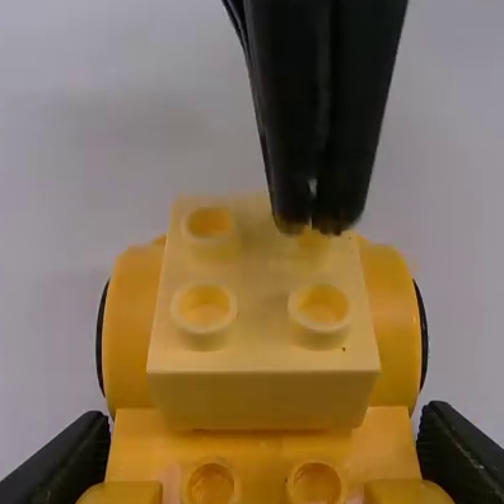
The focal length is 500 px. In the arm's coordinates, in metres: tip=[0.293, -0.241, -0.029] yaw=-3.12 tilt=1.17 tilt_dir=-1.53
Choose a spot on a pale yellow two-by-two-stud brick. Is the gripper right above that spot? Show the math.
Pale yellow two-by-two-stud brick: at (262, 358)
Spot straight below the gripper: (262, 435)
Gap right in the image ~ 0.001 m
Gap up in the image ~ 0.000 m
Image right, in the arm's axes = (cos(yaw), sin(yaw)) = (cos(-3.12), sin(-3.12)) = (-1.000, -0.022)
Image up, in the arm's axes = (-sin(yaw), cos(yaw)) = (0.022, -1.000)
Move = gap right * image right + gap up * image up = 0.001 * (-1.000, -0.022) + 0.000 * (0.022, -1.000) = (-0.001, 0.000) m
Goal = tip + move = (0.293, -0.241) + (-0.001, 0.000) = (0.292, -0.241) m
Distance to move = sqrt((-0.001)**2 + 0.000**2) = 0.001 m
Lined up (within 0.02 m)? 0.001 < 0.02, so yes
